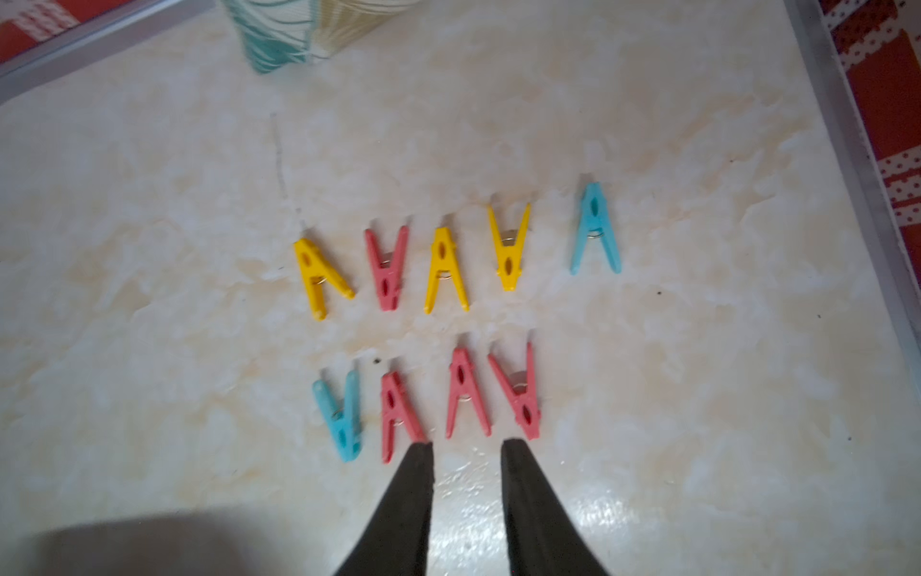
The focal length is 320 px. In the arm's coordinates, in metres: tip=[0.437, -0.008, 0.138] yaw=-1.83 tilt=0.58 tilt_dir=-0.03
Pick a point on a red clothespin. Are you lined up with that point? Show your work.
Red clothespin: pixel (465, 389)
Where the gripper would land: (490, 383)
Gap right in the picture ~ -0.015 m
Gap up in the picture ~ -0.002 m
Picture right, in the arm's axes = (cos(yaw), sin(yaw)) = (cos(-1.83), sin(-1.83)) = (-0.256, -0.967)
Picture up, in the arm's axes = (-sin(yaw), cos(yaw)) = (0.967, -0.256)
Move = gap right * picture right + gap up * picture up = -0.015 * (-0.256, -0.967) + (-0.002) * (0.967, -0.256) = (0.002, 0.015) m
Target = tip + move = (0.437, -0.008) + (0.002, 0.015) = (0.439, 0.007) m
Distance to move = sqrt(0.002**2 + 0.015**2) = 0.015 m
Lined up (within 0.02 m)? 0.015 < 0.02, so yes
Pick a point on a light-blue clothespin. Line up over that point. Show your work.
Light-blue clothespin: pixel (593, 224)
Where the gripper would land: (490, 383)
Gap right in the picture ~ 0.066 m
Gap up in the picture ~ 0.097 m
Picture right, in the arm's axes = (cos(yaw), sin(yaw)) = (cos(-1.83), sin(-1.83)) = (-0.256, -0.967)
Picture up, in the arm's axes = (-sin(yaw), cos(yaw)) = (0.967, -0.256)
Move = gap right * picture right + gap up * picture up = 0.066 * (-0.256, -0.967) + 0.097 * (0.967, -0.256) = (0.077, -0.089) m
Target = tip + move = (0.437, -0.008) + (0.077, -0.089) = (0.514, -0.097) m
Distance to move = sqrt(0.077**2 + (-0.089)**2) = 0.118 m
Lined up before the move (within 0.02 m)? 0.118 >= 0.02, so no
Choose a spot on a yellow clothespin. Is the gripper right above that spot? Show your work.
Yellow clothespin: pixel (318, 270)
Where the gripper would land: (490, 383)
Gap right in the picture ~ -0.122 m
Gap up in the picture ~ 0.072 m
Picture right, in the arm's axes = (cos(yaw), sin(yaw)) = (cos(-1.83), sin(-1.83)) = (-0.256, -0.967)
Picture up, in the arm's axes = (-sin(yaw), cos(yaw)) = (0.967, -0.256)
Move = gap right * picture right + gap up * picture up = -0.122 * (-0.256, -0.967) + 0.072 * (0.967, -0.256) = (0.101, 0.100) m
Target = tip + move = (0.437, -0.008) + (0.101, 0.100) = (0.538, 0.092) m
Distance to move = sqrt(0.101**2 + 0.100**2) = 0.142 m
Lined up (within 0.02 m)? 0.142 >= 0.02, so no
